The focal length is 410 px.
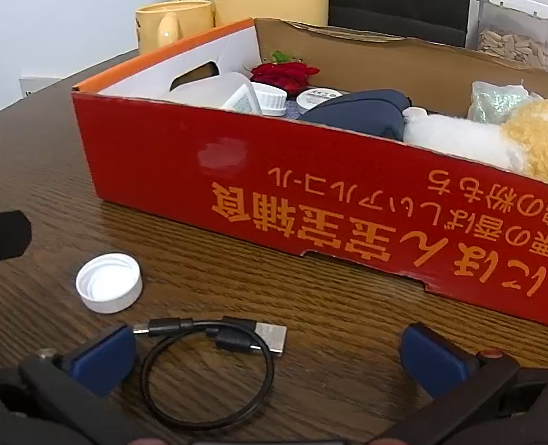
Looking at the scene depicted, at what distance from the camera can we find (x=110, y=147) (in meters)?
0.203

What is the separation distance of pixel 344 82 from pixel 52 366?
34.8cm

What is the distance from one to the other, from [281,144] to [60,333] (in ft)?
0.408

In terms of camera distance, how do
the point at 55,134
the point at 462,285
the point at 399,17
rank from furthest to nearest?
the point at 399,17 > the point at 55,134 > the point at 462,285

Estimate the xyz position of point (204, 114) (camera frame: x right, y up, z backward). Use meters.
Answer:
(-0.029, 0.045, -0.165)

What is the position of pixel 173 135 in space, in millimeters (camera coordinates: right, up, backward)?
(-45, 39, -179)

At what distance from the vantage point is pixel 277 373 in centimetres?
14.7

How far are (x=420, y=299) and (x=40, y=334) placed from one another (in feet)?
0.564

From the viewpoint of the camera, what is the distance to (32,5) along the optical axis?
904mm

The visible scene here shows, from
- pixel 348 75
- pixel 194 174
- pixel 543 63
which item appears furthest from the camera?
pixel 543 63

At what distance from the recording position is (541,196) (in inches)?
4.97

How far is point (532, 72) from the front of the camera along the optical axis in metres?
0.282

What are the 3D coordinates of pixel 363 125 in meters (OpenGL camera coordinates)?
(0.047, 0.051, -0.208)

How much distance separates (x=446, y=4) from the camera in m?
0.437

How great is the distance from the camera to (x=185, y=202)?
0.669 ft

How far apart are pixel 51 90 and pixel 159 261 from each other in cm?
37.2

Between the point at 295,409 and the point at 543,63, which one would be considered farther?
the point at 543,63

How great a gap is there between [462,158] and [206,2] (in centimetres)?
44.3

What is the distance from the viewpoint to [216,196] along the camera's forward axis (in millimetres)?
192

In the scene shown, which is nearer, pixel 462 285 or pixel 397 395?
pixel 397 395

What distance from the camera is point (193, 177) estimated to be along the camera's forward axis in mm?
191

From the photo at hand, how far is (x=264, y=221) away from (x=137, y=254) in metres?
0.067

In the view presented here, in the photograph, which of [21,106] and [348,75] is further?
[21,106]
